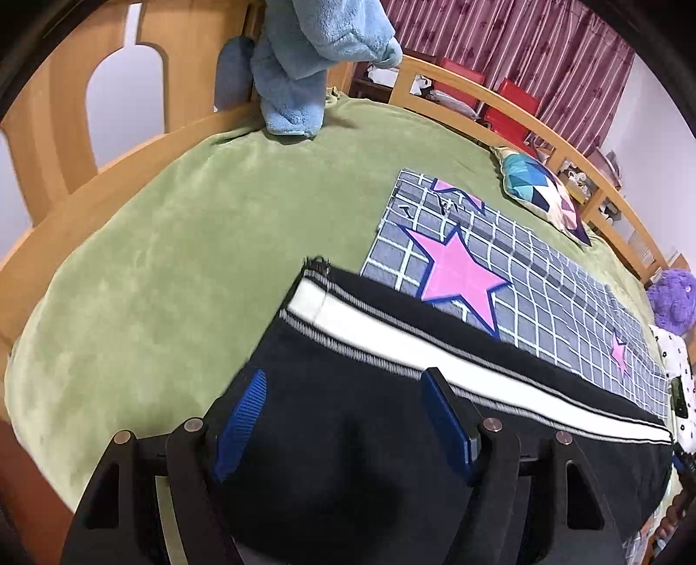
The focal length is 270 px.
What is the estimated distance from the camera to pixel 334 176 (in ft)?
1.300

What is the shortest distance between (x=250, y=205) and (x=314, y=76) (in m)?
0.384

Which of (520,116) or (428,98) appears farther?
(428,98)

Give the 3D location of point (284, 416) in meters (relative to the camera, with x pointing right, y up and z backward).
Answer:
(-0.040, -0.078, -0.170)

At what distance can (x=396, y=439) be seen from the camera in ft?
0.579

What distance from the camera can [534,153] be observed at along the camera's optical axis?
1.346 meters

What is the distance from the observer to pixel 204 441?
0.215 feet

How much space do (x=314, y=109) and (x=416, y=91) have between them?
1.399 m

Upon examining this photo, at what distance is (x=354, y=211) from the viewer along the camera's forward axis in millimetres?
349

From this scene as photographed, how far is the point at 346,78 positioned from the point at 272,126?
613 millimetres

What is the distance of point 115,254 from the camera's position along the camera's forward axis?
20.9cm

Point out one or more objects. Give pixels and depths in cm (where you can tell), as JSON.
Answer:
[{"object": "wooden rail", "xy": [500, 104], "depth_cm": 63.0}, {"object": "green blanket", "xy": [174, 244], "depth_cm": 24.3}, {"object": "patterned cushion", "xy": [544, 191], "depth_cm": 55.6}, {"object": "blue plush", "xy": [300, 65]}]

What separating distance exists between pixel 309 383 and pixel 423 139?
0.757 m

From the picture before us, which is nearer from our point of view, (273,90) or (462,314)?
(462,314)

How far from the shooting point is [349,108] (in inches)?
27.43

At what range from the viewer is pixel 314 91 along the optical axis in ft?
1.443

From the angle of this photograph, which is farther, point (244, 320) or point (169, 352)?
point (244, 320)

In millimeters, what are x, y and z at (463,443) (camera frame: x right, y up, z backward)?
(36, -43, -68)
